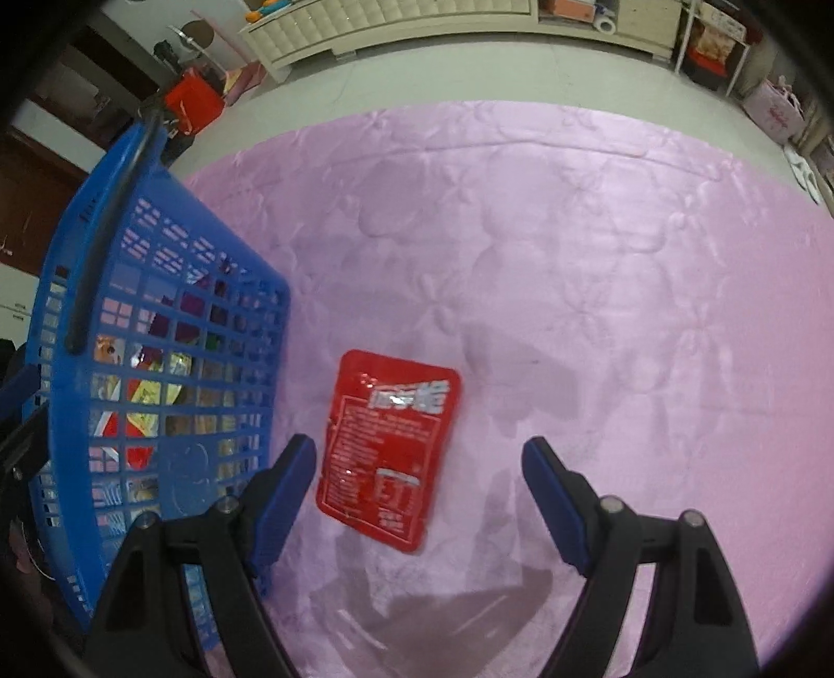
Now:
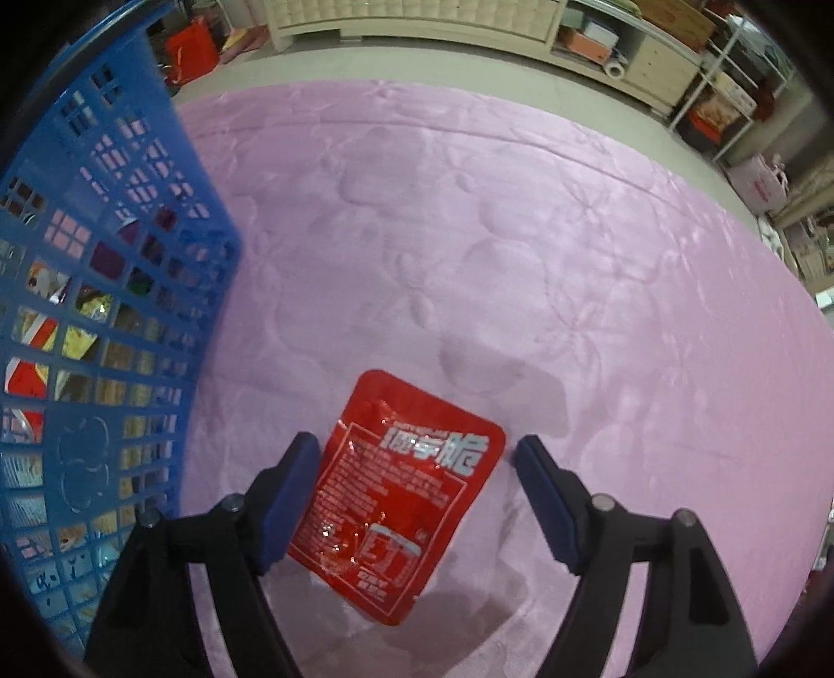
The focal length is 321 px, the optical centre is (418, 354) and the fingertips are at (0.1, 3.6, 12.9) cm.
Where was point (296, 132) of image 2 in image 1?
[311, 179]
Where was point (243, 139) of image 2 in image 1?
[268, 194]
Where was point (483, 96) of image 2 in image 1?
[469, 103]
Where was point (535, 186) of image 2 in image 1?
[529, 184]
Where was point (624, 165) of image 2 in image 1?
[615, 136]
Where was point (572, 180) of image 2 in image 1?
[563, 167]
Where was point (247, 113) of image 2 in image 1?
[265, 168]
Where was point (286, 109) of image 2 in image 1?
[298, 158]
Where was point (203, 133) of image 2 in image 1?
[230, 194]
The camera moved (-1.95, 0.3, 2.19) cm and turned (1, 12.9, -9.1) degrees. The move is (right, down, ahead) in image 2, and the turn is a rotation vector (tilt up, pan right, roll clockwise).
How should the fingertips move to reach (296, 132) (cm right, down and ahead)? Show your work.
Same point in image 1: (311, 179)
Lens distortion: too large to triangulate
Depth ≈ 14.1 cm
Right of the camera ≈ -7.0 cm
Down from the camera ≈ -12.7 cm
Offset = (right, down, depth) − fingertips = (-7.0, -12.7, 14.1) − (0.1, 3.6, 12.9) = (-7.1, -16.3, 1.2) cm
Between the fingers? no
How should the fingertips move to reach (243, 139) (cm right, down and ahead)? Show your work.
Same point in image 1: (268, 194)
Lens distortion: too large to triangulate
Depth ≈ 14.1 cm
Right of the camera ≈ -10.7 cm
Down from the camera ≈ -13.2 cm
Offset = (right, down, depth) − fingertips = (-10.7, -13.2, 14.1) − (0.1, 3.6, 12.9) = (-10.8, -16.8, 1.2) cm
Between the fingers? no
